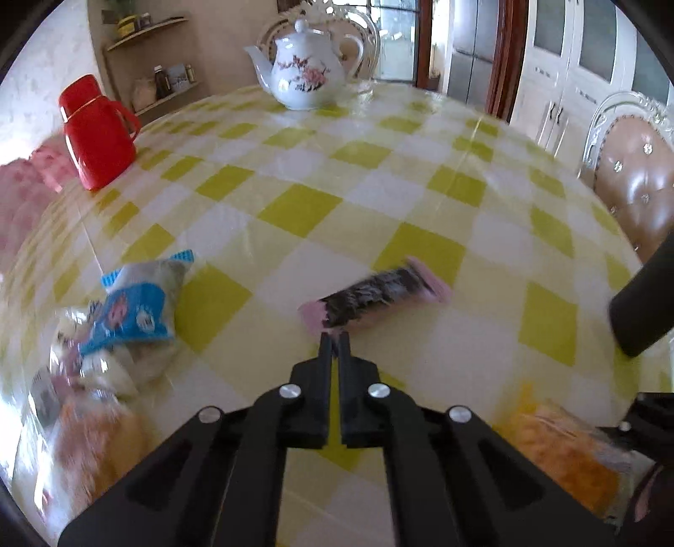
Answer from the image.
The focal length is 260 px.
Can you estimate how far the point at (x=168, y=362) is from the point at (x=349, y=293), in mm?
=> 125 mm
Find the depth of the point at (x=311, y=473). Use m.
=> 0.101 m
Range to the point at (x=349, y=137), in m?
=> 0.293 m
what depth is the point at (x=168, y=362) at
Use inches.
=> 5.4 in
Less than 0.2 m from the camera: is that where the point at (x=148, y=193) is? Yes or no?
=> no
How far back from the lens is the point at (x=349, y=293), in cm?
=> 14.1 cm
